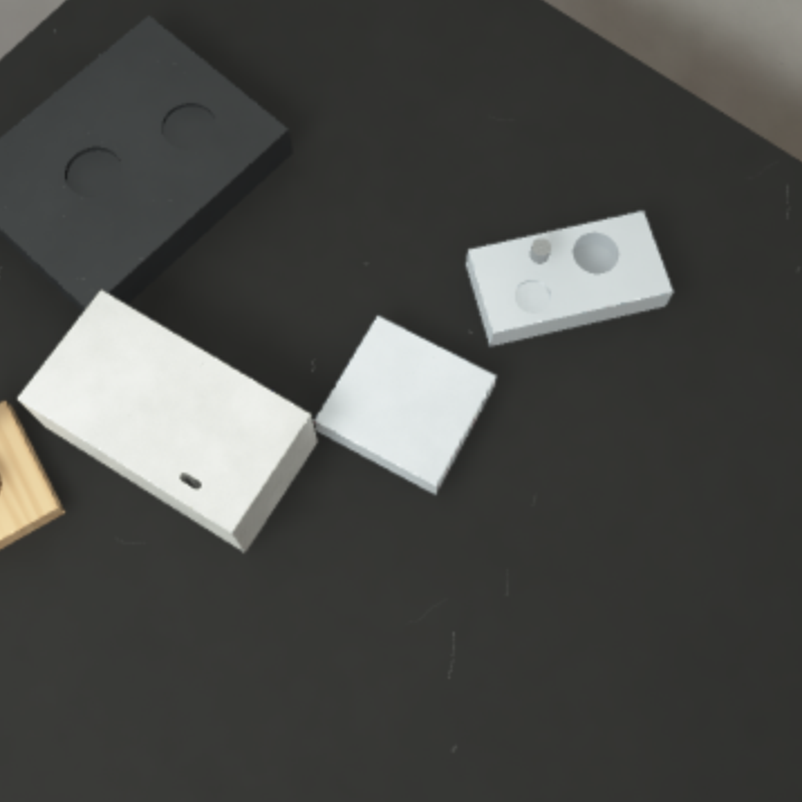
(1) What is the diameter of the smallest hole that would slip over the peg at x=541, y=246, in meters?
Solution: 0.012
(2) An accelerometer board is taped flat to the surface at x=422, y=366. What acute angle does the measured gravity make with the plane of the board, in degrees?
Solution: 90
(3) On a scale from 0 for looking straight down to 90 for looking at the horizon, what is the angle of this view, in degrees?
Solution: 18
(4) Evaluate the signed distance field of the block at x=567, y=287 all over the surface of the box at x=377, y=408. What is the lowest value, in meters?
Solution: 0.022
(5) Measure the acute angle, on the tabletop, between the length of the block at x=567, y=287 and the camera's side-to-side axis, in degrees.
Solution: 14
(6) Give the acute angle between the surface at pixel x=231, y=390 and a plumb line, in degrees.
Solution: 90
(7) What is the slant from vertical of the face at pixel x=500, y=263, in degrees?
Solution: 90
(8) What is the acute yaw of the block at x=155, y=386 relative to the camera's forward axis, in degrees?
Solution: 59
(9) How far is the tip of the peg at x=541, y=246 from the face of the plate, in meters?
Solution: 0.012
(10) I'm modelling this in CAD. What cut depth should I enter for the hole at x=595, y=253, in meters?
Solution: 0.015
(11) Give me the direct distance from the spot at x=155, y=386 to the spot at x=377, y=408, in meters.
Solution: 0.124
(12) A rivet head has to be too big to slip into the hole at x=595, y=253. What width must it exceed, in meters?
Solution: 0.028
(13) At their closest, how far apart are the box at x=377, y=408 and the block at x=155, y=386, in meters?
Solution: 0.005
